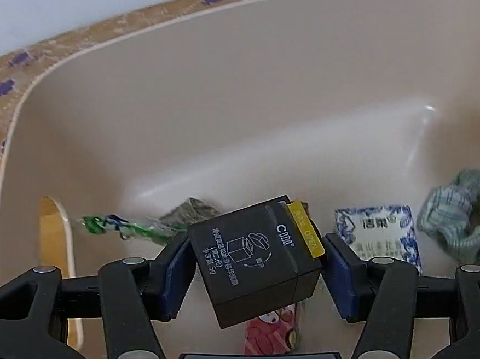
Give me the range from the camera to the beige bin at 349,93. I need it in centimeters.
About 29.0 cm.
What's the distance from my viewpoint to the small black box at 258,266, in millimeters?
About 125 mm.
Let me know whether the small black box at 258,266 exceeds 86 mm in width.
No.
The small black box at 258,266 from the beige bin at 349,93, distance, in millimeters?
About 193 mm.
